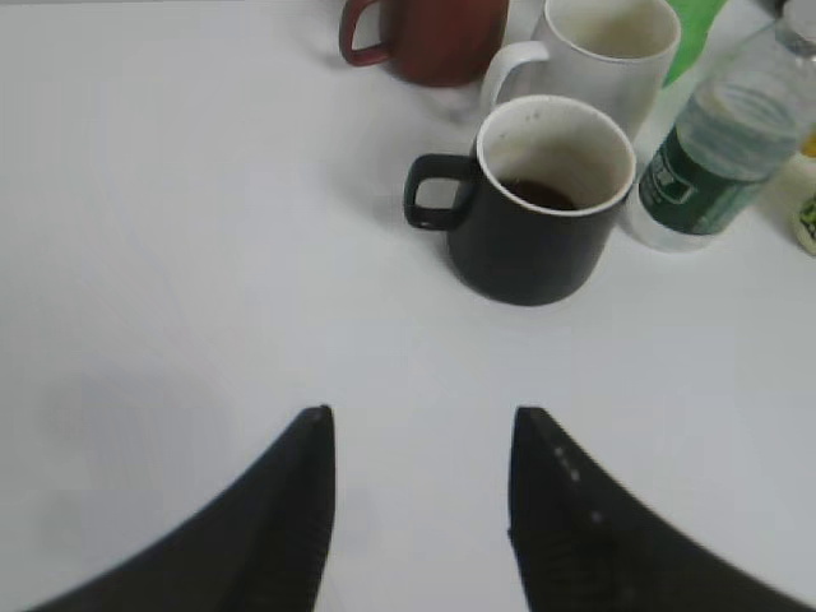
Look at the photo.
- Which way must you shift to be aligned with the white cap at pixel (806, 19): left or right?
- Hmm, right.
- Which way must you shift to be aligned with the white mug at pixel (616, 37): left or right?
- Hmm, right.
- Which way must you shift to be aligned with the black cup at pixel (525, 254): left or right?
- Hmm, right.
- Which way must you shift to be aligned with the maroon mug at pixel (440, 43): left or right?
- Hmm, right.
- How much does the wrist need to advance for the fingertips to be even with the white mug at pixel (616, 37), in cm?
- The white mug at pixel (616, 37) is 34.4 centimetres ahead.
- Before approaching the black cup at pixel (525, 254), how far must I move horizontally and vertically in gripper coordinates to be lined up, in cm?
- To line the gripper up with the black cup at pixel (525, 254) in its own frame, it should move 5.7 centimetres right and 2.7 centimetres down.
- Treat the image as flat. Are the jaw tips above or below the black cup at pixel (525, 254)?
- In the image, the jaw tips are below the black cup at pixel (525, 254).
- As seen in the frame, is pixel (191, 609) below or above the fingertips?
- Pixel (191, 609) appears below the fingertips in the frame.
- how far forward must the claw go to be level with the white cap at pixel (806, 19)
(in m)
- 0.192 metres more.
